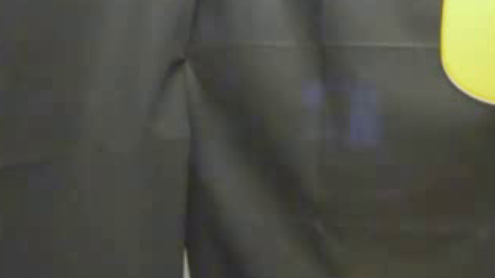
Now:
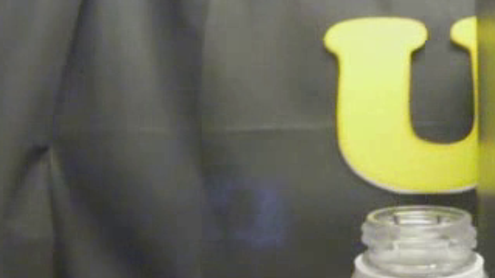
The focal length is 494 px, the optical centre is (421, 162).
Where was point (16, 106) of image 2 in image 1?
[154, 28]
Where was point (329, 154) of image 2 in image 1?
[434, 69]
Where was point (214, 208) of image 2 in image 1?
[333, 113]
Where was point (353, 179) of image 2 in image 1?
[452, 91]
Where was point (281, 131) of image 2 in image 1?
[392, 48]
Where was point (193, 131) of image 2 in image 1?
[316, 48]
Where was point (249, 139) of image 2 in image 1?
[365, 56]
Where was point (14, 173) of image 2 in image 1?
[154, 84]
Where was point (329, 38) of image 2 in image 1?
out of view
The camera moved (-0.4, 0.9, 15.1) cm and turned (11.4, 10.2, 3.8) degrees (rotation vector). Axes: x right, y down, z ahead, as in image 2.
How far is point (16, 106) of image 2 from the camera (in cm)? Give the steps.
Match in image 1: (154, 28)
Lens distortion: too large to triangulate
Depth ≈ 60.9 cm
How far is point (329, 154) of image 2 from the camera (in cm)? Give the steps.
Match in image 1: (434, 69)
Lens distortion: too large to triangulate
Depth ≈ 74.9 cm
